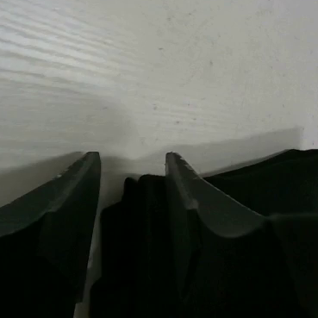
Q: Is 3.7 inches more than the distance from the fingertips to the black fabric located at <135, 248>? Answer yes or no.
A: Yes
